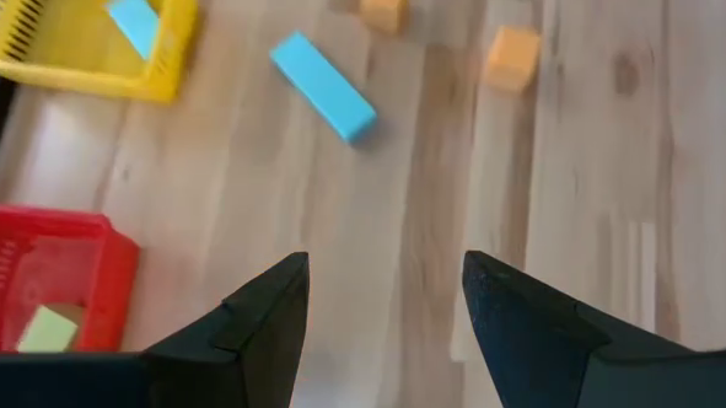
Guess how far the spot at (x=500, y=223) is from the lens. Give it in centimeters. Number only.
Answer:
28.5
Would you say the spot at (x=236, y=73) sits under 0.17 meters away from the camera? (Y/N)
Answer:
N.
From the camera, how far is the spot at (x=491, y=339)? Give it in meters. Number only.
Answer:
0.090
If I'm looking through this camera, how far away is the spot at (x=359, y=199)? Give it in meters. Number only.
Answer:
0.290
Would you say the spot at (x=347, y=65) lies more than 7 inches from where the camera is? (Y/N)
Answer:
Y.
